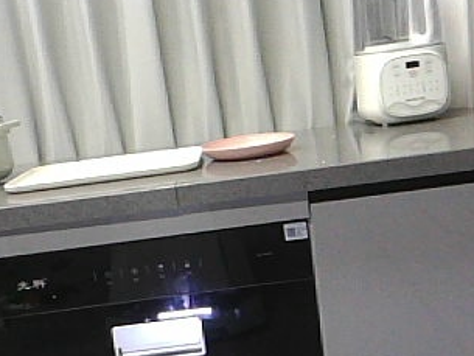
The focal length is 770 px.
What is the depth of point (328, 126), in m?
1.916
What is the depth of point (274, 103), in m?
1.958
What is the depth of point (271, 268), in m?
1.387
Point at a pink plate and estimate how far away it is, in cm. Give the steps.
Pixel: (250, 145)
Opposite edges: (204, 153), (292, 139)
Apparent size = sqrt((292 - 204)^2 + (153 - 139)^2) = 89 px
Real size: about 17.8 cm
Depth = focal length * real size / apparent size = 770 * 17.8 / 89 = 154.0 cm
